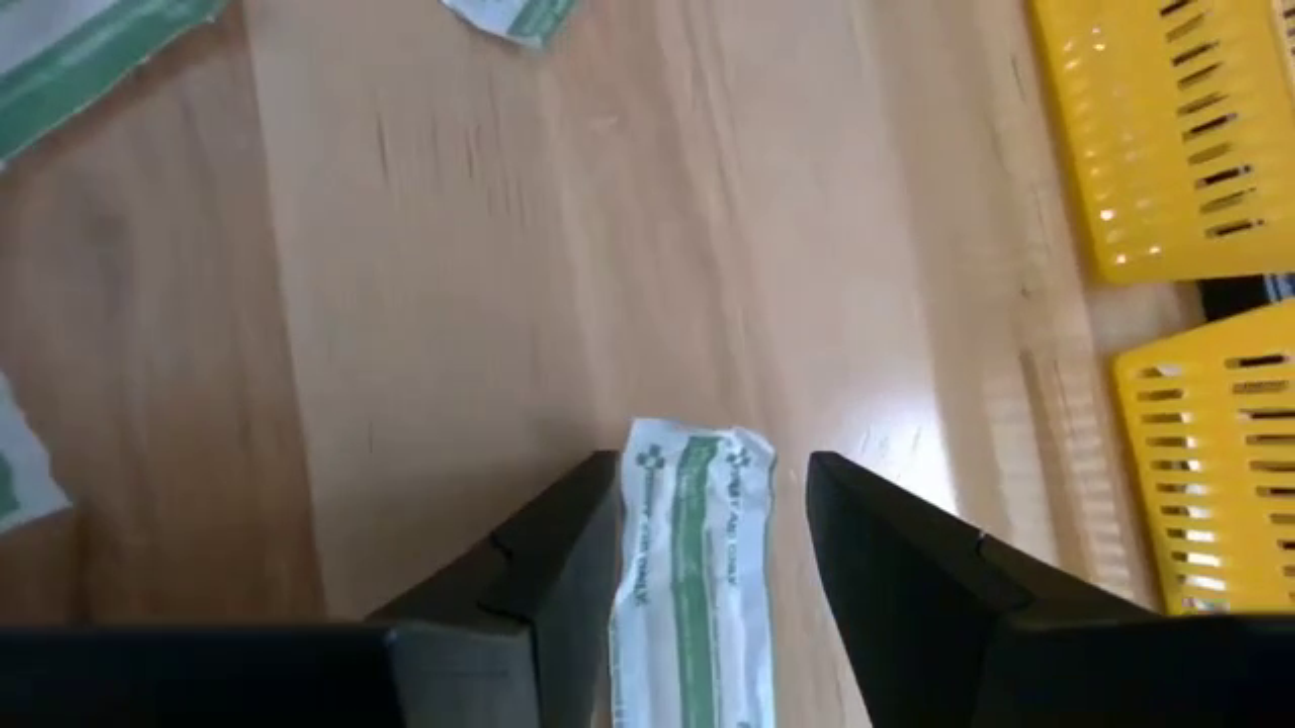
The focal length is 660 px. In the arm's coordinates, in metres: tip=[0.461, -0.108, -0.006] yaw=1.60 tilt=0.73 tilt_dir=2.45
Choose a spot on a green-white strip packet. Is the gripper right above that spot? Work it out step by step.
Green-white strip packet: pixel (688, 557)
Going straight down, the gripper lands at: (719, 476)
Error right in the image: about -0.006 m
Error up in the image: about -0.013 m
Image right, in the arm's axes = (cos(yaw), sin(yaw)) = (cos(1.60), sin(1.60)) = (-0.029, 1.000)
Image up, in the arm's axes = (-sin(yaw), cos(yaw)) = (-1.000, -0.029)
Move = error right * image right + error up * image up = -0.006 * (-0.029, 1.000) + (-0.013) * (-1.000, -0.029) = (0.013, -0.006) m
Target = tip + move = (0.461, -0.108) + (0.013, -0.006) = (0.474, -0.114) m
Length of the move = sqrt(0.013^2 + (-0.006)^2) = 0.014 m
Lined up (within 0.02 m)? 0.014 < 0.02, so yes
